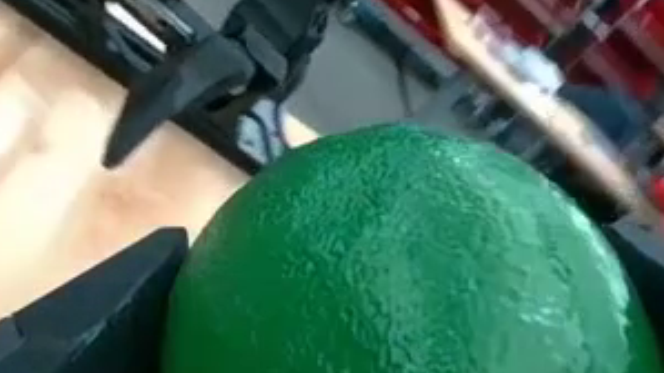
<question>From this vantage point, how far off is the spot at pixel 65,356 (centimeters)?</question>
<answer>6.8</answer>
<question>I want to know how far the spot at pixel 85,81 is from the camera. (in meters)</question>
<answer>0.626</answer>
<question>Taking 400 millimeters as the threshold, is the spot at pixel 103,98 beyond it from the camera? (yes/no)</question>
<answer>Yes</answer>
